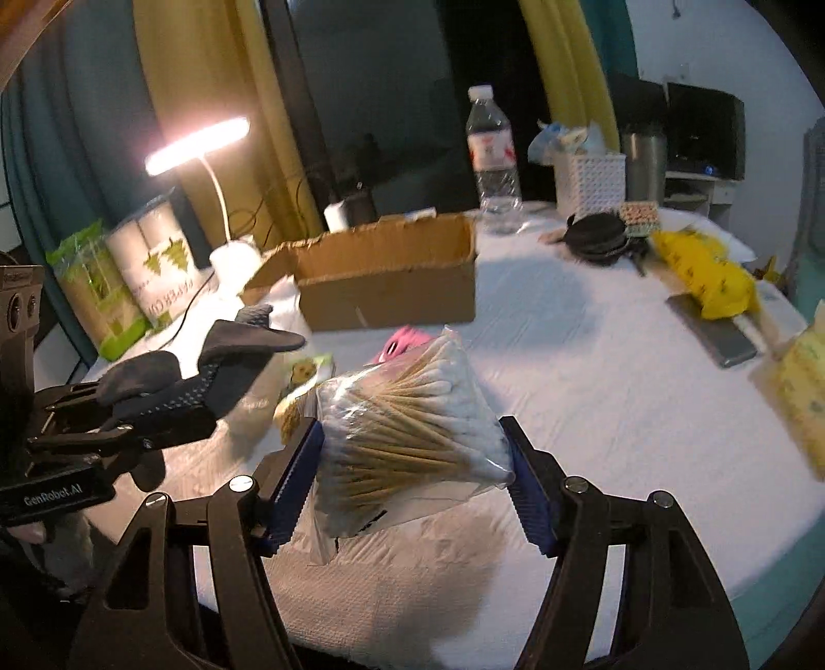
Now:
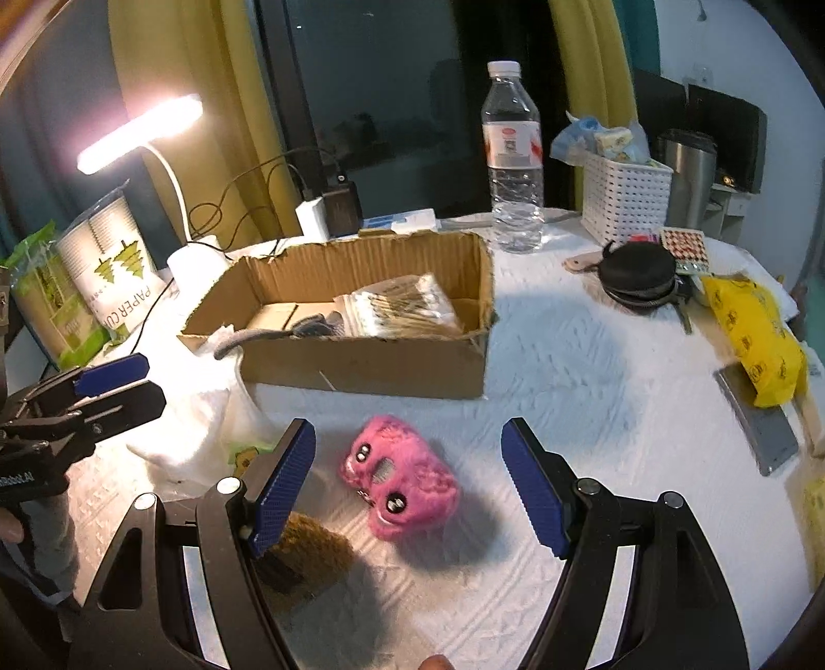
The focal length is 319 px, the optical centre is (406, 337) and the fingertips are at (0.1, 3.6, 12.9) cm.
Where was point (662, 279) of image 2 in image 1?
[613, 234]
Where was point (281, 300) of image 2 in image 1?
[317, 275]
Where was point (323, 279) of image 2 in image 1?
[350, 257]
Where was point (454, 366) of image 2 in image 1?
[452, 287]
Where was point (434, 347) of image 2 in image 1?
[437, 272]
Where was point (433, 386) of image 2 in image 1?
[439, 309]
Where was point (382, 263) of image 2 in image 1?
[397, 242]
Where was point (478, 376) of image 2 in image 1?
[470, 298]
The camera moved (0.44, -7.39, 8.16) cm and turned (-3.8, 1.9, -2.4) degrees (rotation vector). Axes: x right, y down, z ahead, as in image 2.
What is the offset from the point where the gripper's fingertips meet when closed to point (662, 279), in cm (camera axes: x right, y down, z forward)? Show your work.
In image 1: (613, 234)
Lens distortion: too large to triangulate
Depth ≈ 20.9 cm
Right of the camera ≈ 22.4 cm
Down from the camera ≈ -5.1 cm
From the fingertips = (right, down, depth) - fingertips = (22.4, -5.1, 20.9) - (0.1, 3.6, 12.9) = (22.3, -8.7, 8.0) cm
Between the fingers? no
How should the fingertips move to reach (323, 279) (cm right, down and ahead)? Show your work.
In image 1: (350, 257)
Lens distortion: small
Corrected for the turn = (350, 257) rotated by (3.8, -1.9, 2.4) degrees = (342, 231)
Parallax in y = 231 - 279 = -48 px
Pixels from centre = 231 - 337 = -106 px
Depth = (focal length * move down - pixels from centre * move ahead) / parallax = (319 * (-7.39) - (-106) * 8.16) / (-48) = (-2357.41 - (-864.96)) / (-48) = -1492.45 / (-48) = 31.1 cm
Right of the camera ≈ -8.5 cm
Down from the camera ≈ -5.9 cm
From the fingertips = (right, down, depth) - fingertips = (-8.5, -5.9, 31.1) - (0.1, 3.6, 12.9) = (-8.6, -9.5, 18.2) cm
Between the fingers? no
